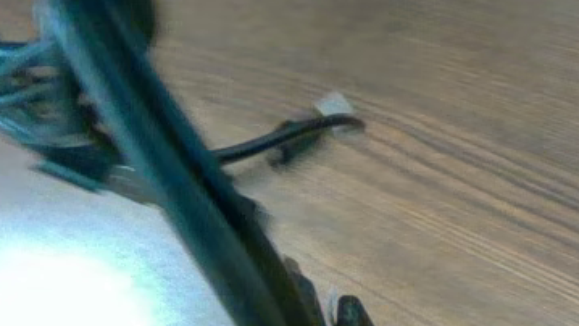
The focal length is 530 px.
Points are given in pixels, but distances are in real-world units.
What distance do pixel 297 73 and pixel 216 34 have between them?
8.0 centimetres

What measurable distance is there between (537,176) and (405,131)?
0.079m

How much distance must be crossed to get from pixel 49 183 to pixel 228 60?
0.178 m

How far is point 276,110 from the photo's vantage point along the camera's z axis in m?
0.356

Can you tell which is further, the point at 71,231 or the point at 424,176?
the point at 71,231

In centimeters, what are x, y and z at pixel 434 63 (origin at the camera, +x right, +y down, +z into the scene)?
(9.0, -6.1, 31.5)

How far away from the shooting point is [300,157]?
339 millimetres

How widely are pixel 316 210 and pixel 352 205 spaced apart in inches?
0.91

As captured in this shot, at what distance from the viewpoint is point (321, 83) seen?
346 millimetres

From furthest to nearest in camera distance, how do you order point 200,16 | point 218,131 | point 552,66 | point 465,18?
point 200,16 → point 218,131 → point 465,18 → point 552,66

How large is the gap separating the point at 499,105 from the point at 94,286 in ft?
0.982

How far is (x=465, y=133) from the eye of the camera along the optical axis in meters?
0.297

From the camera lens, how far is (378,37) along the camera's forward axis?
336 mm

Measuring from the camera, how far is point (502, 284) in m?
0.270

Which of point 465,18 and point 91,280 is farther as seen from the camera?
point 91,280

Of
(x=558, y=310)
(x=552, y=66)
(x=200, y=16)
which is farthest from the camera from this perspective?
(x=200, y=16)

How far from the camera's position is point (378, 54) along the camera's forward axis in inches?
13.11

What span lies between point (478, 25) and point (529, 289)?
15.6 cm

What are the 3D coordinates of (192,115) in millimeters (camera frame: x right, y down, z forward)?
(-69, -35, 386)

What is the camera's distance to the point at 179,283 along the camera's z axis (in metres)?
0.356

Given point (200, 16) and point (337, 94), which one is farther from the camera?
point (200, 16)

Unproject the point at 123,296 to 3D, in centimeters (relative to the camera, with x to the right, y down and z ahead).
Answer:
(-11.3, 9.0, 37.4)

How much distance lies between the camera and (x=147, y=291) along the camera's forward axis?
1.202ft
